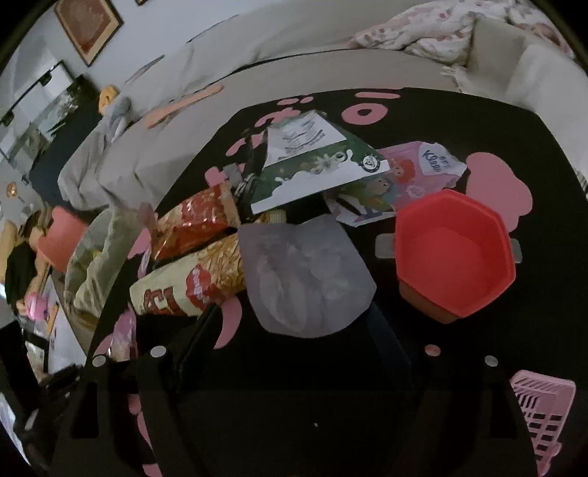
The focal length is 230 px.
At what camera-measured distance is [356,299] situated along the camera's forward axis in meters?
0.105

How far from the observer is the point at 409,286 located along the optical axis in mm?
91

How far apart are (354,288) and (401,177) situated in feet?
0.328

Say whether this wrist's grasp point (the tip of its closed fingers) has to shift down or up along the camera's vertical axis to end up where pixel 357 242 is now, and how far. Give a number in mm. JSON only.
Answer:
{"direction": "up", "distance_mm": 39}

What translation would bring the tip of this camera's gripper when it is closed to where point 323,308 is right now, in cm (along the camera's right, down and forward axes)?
(1.3, -0.6, -2.1)

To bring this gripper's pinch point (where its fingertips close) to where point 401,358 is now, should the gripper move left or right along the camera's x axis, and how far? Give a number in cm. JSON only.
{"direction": "right", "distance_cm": 3.7}

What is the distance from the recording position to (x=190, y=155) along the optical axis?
1.613 ft

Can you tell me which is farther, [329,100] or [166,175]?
[166,175]

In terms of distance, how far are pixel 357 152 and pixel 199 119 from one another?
623 millimetres

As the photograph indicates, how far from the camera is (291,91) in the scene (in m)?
0.421

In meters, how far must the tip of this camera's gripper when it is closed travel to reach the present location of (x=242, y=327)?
0.042

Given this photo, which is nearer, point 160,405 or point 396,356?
point 160,405

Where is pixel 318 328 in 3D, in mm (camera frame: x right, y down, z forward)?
(11, 40, 106)

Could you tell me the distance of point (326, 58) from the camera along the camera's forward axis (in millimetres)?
519

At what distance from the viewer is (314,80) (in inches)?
16.61

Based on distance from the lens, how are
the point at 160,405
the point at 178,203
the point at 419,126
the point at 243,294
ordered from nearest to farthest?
the point at 160,405 → the point at 243,294 → the point at 419,126 → the point at 178,203

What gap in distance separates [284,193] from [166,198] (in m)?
0.247

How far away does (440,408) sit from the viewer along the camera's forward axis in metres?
0.040

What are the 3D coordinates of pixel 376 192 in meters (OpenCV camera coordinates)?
(0.059, -0.039, 0.153)

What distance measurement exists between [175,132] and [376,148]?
0.669 metres

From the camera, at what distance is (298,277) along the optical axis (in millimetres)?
117

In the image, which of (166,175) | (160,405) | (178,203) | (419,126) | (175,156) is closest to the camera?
(160,405)

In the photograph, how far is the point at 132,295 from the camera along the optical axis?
17.0 centimetres

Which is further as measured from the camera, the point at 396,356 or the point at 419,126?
the point at 419,126

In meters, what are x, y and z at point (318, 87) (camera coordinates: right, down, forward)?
(0.051, -0.336, 0.393)

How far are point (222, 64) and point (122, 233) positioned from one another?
3.053ft

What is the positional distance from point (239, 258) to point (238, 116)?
1.152 feet
